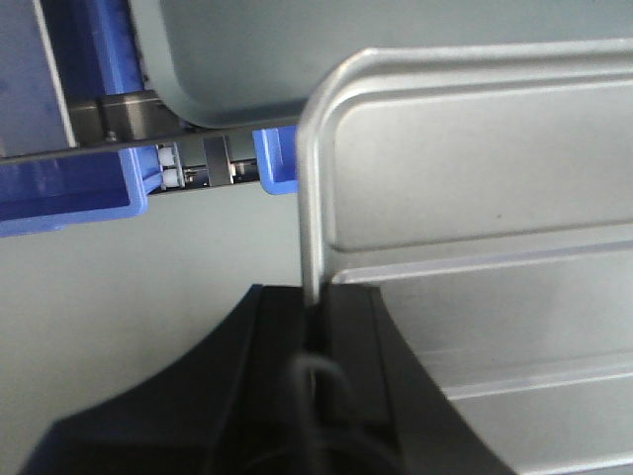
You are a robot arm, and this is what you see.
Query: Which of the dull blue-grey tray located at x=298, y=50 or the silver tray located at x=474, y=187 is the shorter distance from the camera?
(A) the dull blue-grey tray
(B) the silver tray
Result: (B)
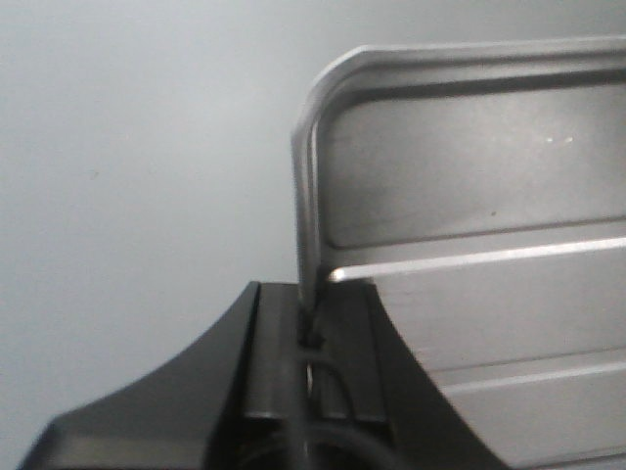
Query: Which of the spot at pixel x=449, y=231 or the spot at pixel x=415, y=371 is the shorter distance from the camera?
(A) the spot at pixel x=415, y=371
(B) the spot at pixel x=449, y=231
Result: (A)
